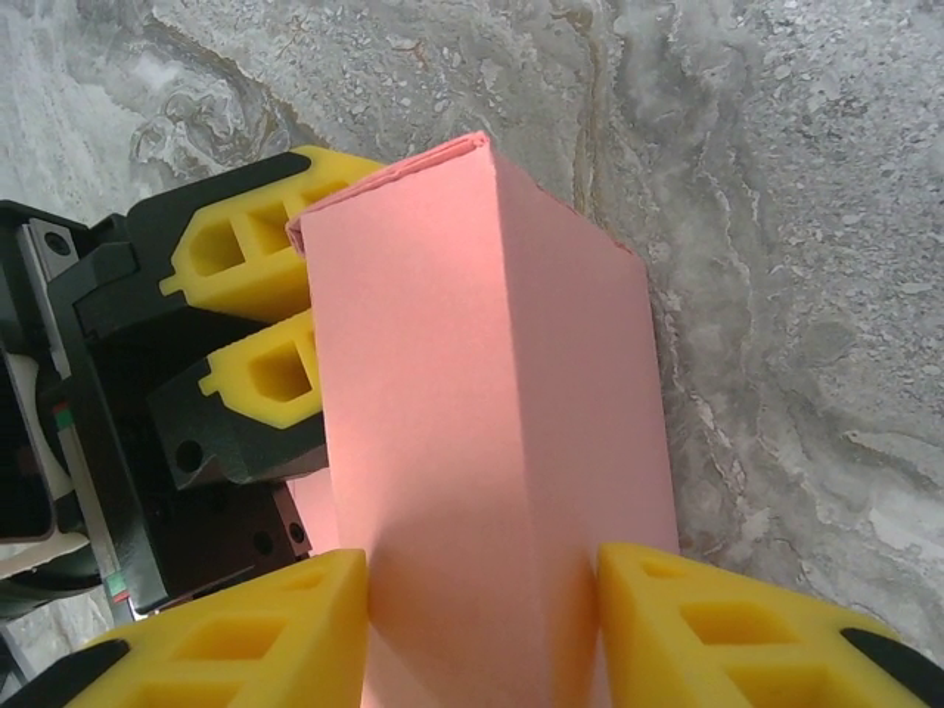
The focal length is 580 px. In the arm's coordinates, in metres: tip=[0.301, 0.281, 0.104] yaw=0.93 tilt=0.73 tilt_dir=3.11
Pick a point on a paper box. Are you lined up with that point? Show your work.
Paper box: pixel (472, 369)
Spot straight below the gripper: (480, 572)
Error right in the picture: about 0.006 m
Error up in the picture: about 0.032 m
Picture right, in the arm's axes = (cos(yaw), sin(yaw)) = (cos(0.93), sin(0.93)) = (0.598, 0.802)
Picture up, in the arm's axes = (-sin(yaw), cos(yaw)) = (-0.802, 0.598)
Move = error right * picture right + error up * picture up = 0.006 * (0.598, 0.802) + 0.032 * (-0.802, 0.598) = (-0.022, 0.024) m
New position = tip + move = (0.301, 0.281) + (-0.022, 0.024) = (0.279, 0.305) m
Distance to move = sqrt((-0.022)^2 + 0.024^2) = 0.033 m
Lined up (within 0.02 m)? 0.033 >= 0.02, so no
